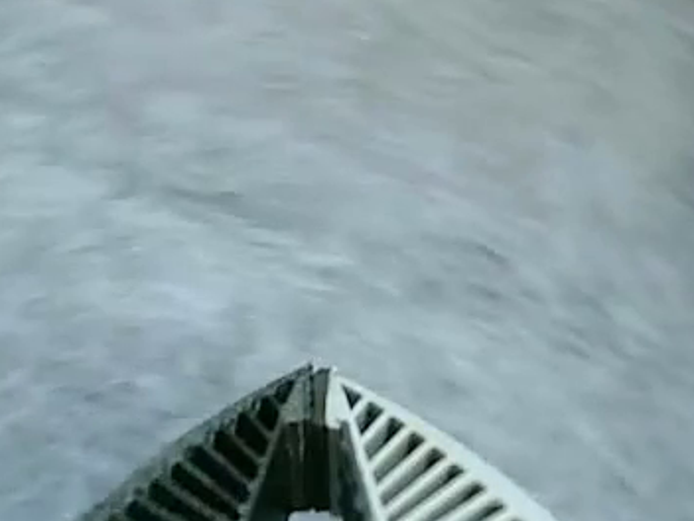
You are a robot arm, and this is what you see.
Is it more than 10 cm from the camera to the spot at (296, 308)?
Yes.
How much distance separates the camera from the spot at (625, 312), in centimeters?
20.9
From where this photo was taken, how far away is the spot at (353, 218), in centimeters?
22.3
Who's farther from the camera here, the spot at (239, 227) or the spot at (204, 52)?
spot at (204, 52)
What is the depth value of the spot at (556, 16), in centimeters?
26.8
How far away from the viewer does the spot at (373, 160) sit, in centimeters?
23.4
